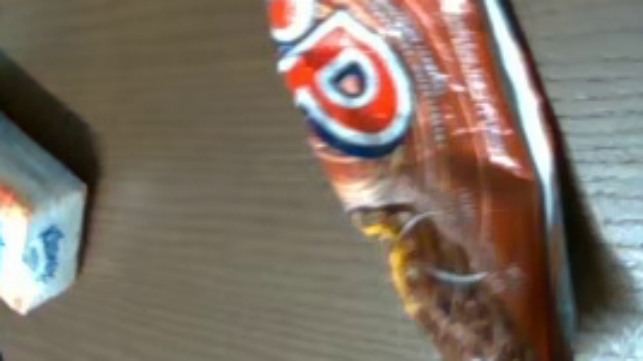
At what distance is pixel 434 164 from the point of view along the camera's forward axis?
0.17m

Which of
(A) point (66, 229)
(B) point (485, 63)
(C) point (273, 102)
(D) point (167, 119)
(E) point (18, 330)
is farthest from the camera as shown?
(E) point (18, 330)

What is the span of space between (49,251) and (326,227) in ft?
0.34

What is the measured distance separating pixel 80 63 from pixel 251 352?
0.11m

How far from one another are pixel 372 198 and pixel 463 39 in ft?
0.13

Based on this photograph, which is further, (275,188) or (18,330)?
(18,330)

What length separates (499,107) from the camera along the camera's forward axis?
0.536 feet

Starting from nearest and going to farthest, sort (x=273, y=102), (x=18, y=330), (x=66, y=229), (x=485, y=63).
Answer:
1. (x=485, y=63)
2. (x=273, y=102)
3. (x=66, y=229)
4. (x=18, y=330)

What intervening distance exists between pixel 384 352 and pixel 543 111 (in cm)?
8.8

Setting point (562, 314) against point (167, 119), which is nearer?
point (562, 314)

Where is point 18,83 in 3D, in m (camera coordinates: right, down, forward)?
(-0.106, -0.035, 0.279)

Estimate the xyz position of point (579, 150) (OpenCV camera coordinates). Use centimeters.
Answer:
(5.6, -0.7, 16.7)

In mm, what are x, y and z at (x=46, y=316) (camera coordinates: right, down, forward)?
(-106, 51, 320)

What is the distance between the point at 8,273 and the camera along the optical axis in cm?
26.6

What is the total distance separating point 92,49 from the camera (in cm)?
25.0

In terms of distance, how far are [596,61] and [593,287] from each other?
0.05 metres

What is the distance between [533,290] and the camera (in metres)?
0.16

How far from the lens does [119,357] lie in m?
0.30

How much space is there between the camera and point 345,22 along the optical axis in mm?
163

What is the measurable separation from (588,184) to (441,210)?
3.3 cm

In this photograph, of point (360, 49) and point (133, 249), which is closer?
point (360, 49)

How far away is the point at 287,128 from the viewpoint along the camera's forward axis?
0.699 ft

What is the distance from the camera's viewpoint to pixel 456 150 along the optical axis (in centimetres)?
16.6
